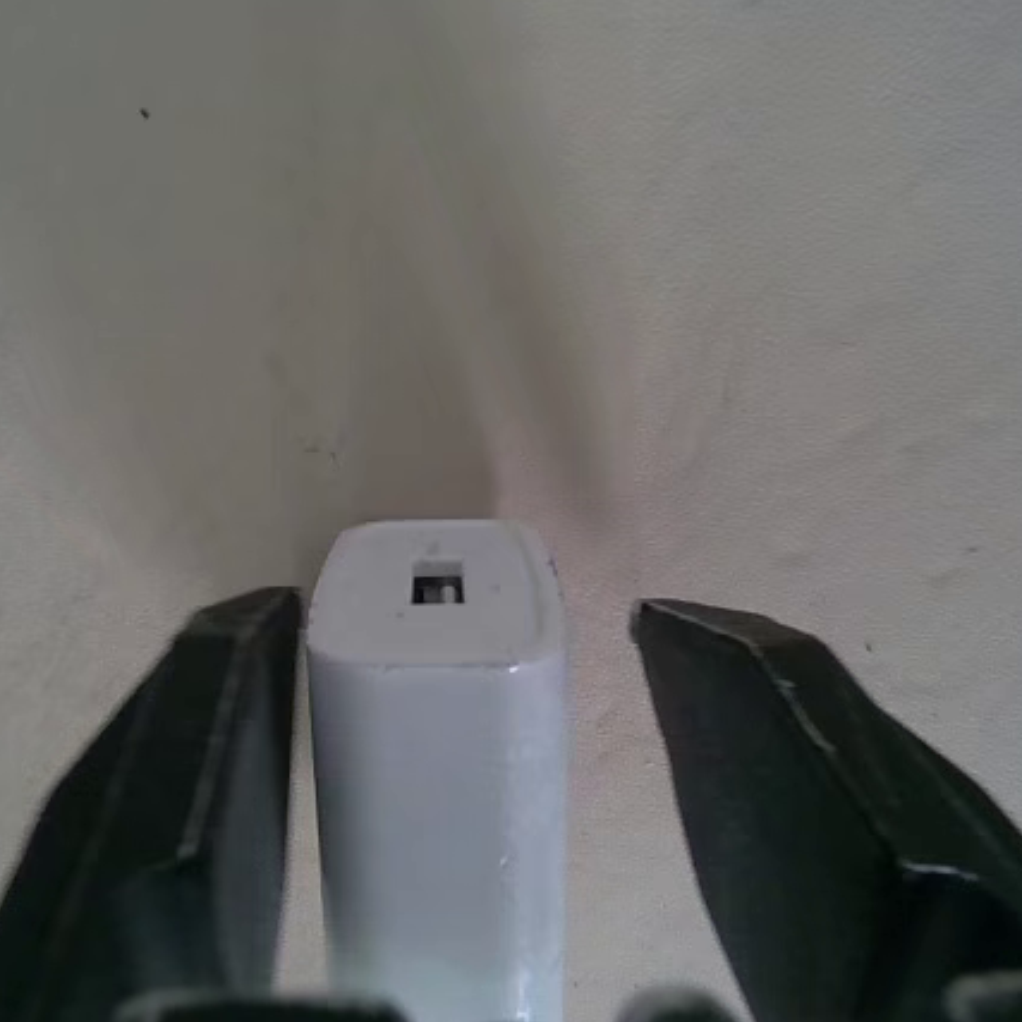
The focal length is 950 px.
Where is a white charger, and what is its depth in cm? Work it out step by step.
Position in the image: (439, 769)
Opposite edges: (315, 797), (567, 791)
Size in the image = √((567 - 315)² + (797 - 791)²) = 252 px
Actual size ≈ 2.3 cm
Distance = focal length · actual size / size in the image = 950 · 2.3 / 252 = 8.7 cm
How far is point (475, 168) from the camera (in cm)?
10.0
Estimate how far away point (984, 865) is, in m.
0.064
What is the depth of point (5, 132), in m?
0.100
